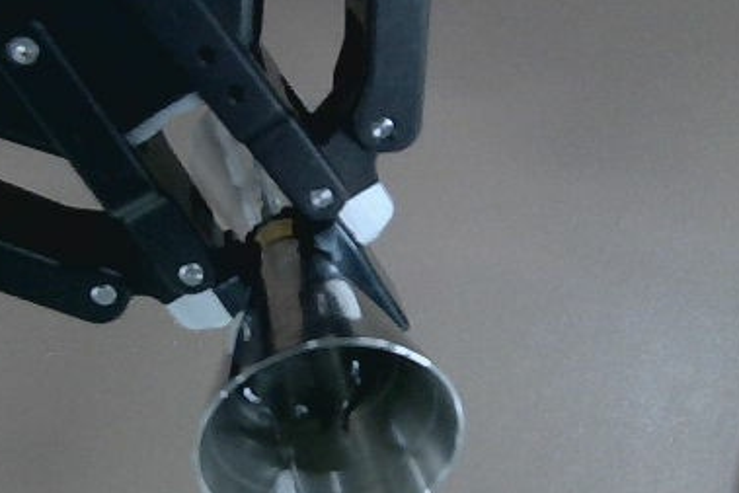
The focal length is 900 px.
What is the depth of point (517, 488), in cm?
43.8
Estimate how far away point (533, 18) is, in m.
0.393
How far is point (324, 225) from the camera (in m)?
0.195
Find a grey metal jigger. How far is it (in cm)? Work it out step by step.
Pixel: (334, 423)
Edges: (232, 363), (460, 430)
Size in the image = √((460 − 232)² + (430 − 363)²) = 238 px
True size ≈ 4.3 cm
Depth = focal length × true size / size in the image = 900 × 4.3 / 238 = 16.3 cm
